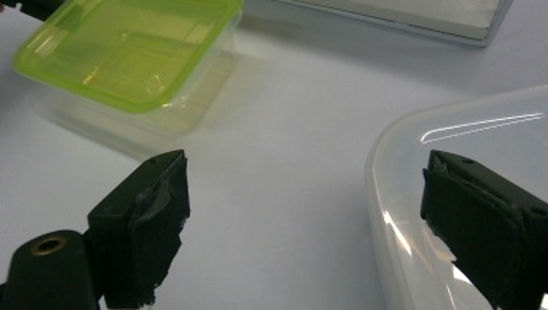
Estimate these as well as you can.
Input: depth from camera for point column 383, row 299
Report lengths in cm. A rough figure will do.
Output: 16
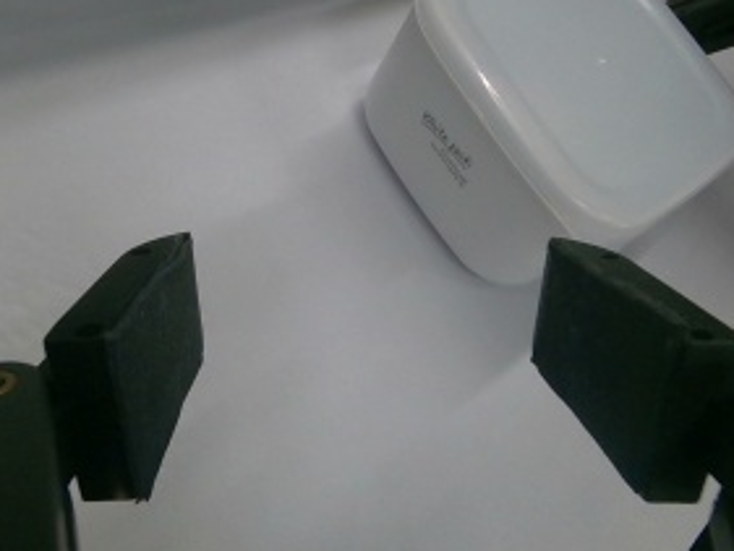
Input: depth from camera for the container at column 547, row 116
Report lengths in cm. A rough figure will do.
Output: 18
